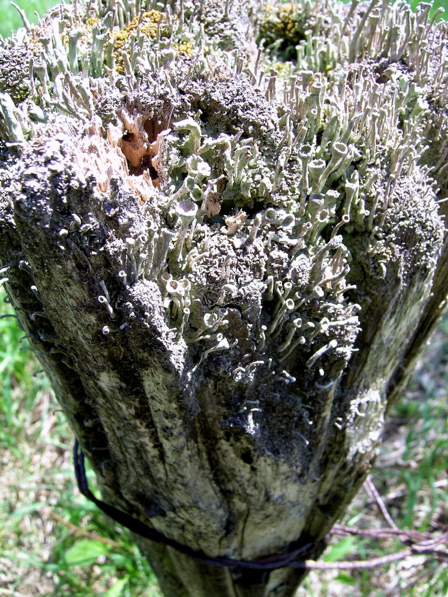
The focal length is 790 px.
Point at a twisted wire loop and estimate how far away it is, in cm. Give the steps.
Pixel: (185, 550)
Edge pixels: (78, 487), (304, 568)
Size in the image = √((304 − 78)² + (568 − 487)²) = 240 px
True size ≈ 10.0 cm
Depth = focal length × true size ÷ size in the image = 790 × 10.0 ÷ 240 = 32.9 cm
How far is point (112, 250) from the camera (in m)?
0.243
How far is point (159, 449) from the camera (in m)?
0.282
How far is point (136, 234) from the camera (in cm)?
24.5
